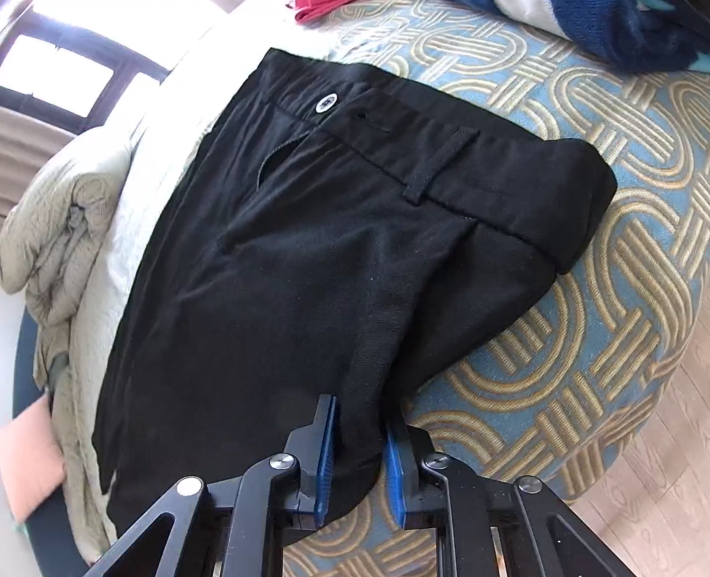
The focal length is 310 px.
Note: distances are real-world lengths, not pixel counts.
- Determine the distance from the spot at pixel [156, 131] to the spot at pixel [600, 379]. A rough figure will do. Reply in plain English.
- The estimated distance from the spot at pixel [600, 379] to the spot at pixel [156, 131] is 35 inches.
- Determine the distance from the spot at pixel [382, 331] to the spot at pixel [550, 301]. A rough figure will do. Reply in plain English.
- The estimated distance from the spot at pixel [550, 301] to the spot at pixel [382, 331] is 3 inches.
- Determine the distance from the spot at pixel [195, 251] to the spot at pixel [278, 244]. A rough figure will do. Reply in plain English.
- The estimated distance from the spot at pixel [278, 244] to the spot at pixel [195, 251] is 5 inches.
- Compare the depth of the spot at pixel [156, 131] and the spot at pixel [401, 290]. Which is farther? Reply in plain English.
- Of the spot at pixel [156, 131] and the spot at pixel [401, 290], the one sitting further away is the spot at pixel [156, 131].
